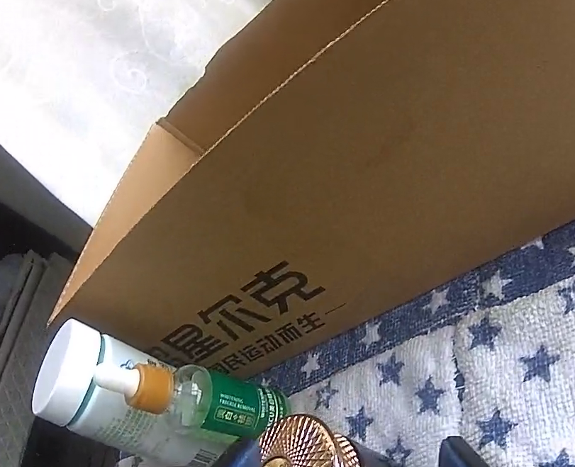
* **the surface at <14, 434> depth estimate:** 162.4 centimetres
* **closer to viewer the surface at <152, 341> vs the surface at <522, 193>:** the surface at <522, 193>
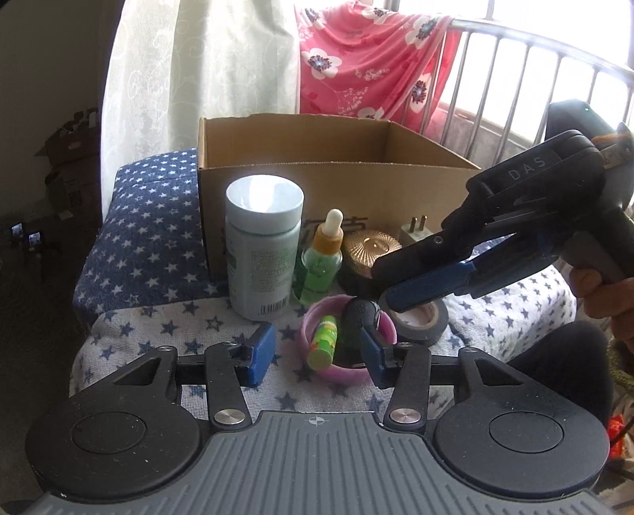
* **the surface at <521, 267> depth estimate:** 15.8 centimetres
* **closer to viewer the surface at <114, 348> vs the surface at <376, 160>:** the surface at <114, 348>
